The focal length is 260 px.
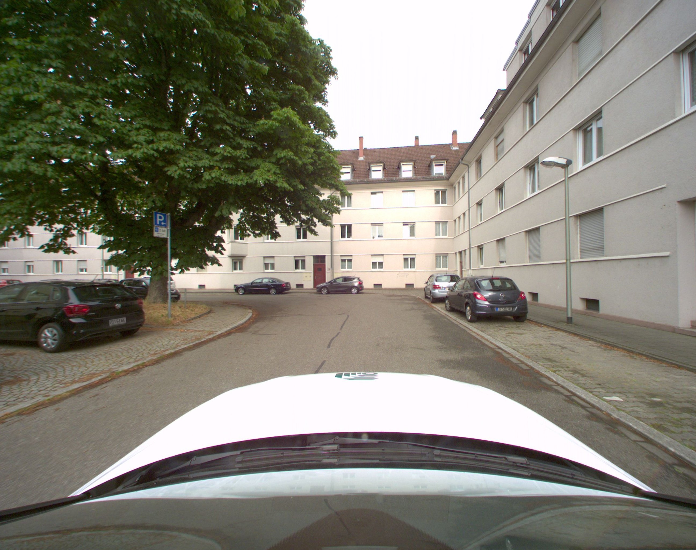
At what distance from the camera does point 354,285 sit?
21256 millimetres

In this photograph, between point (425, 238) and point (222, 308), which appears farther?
point (425, 238)

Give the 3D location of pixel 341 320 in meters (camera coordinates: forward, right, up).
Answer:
(8.60, -0.37, -1.54)

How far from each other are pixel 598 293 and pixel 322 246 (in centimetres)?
2085

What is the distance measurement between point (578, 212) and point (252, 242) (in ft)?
82.6

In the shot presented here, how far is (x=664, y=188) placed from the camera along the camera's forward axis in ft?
20.2

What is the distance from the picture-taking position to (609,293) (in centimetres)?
770

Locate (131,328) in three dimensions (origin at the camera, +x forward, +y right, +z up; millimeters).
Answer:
(6443, -5463, -1338)

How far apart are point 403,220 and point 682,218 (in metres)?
19.5

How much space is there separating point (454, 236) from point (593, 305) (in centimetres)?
1639

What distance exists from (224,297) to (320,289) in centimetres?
725

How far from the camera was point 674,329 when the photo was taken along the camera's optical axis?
19.5 feet

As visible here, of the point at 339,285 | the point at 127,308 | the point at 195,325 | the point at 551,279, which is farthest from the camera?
the point at 339,285

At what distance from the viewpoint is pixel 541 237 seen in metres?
11.0

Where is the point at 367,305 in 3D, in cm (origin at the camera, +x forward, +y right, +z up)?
(1273, 73, -153)

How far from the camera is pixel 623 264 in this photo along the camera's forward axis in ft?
23.7

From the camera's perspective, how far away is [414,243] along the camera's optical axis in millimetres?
24761

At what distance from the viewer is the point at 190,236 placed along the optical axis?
10.9 metres

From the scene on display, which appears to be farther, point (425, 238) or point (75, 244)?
point (75, 244)

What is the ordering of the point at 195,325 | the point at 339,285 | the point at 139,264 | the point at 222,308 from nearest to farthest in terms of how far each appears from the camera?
the point at 195,325, the point at 139,264, the point at 222,308, the point at 339,285

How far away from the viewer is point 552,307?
1022 cm

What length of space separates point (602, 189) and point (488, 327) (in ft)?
17.9

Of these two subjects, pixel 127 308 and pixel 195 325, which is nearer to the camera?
pixel 127 308
